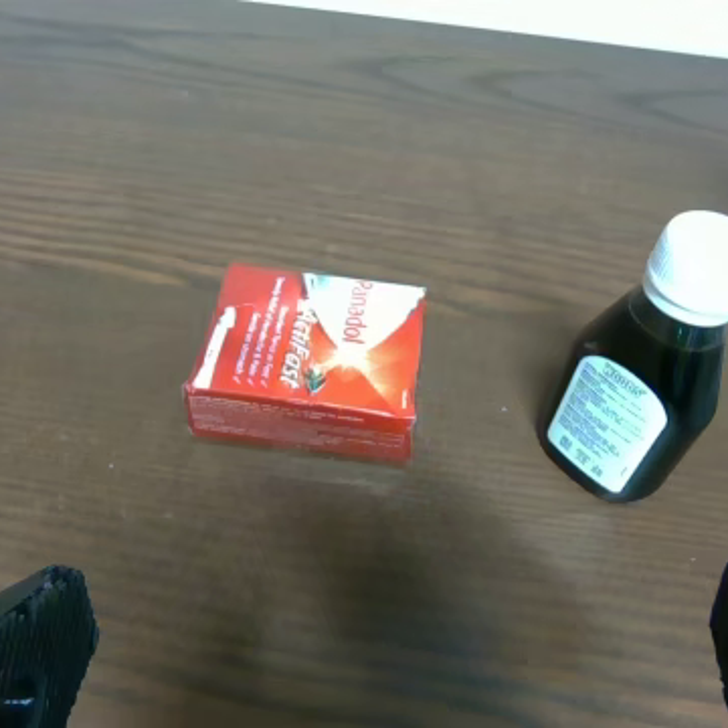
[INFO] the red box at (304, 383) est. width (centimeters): 7.9
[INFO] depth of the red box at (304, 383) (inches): 9.5
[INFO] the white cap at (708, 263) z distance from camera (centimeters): 18.3
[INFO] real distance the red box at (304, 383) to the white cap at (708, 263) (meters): 0.139
